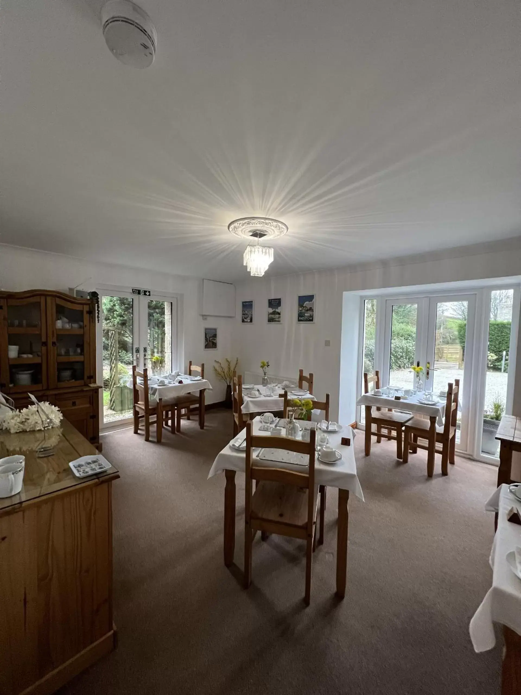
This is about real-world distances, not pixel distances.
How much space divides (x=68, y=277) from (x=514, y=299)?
5.34m

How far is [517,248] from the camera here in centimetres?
283

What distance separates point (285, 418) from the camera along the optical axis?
273 cm

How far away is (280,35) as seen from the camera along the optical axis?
90 centimetres

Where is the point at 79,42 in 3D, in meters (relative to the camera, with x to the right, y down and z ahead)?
(-0.57, -0.97, 0.93)

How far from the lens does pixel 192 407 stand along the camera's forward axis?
17.3 feet

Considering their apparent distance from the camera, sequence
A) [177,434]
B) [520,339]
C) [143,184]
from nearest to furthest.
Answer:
[143,184]
[520,339]
[177,434]

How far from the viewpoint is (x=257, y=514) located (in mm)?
1763

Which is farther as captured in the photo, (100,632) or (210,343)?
(210,343)

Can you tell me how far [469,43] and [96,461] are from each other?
85.0 inches

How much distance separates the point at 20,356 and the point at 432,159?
4017 millimetres

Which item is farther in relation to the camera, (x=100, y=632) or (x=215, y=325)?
(x=215, y=325)

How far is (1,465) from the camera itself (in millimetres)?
1330

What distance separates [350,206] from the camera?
2090mm

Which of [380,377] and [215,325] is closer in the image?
[380,377]

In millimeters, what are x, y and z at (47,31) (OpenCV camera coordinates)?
(-652, -965, 898)

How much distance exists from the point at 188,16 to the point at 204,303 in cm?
448

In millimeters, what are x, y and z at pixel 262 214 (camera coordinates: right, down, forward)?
(18, -1023, 2262)

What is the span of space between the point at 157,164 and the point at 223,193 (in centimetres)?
45

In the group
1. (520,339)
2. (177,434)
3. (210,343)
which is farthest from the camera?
(210,343)

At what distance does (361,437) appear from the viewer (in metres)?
4.27

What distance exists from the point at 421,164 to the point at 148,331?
4.16 metres

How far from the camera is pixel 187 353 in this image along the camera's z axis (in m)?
5.19
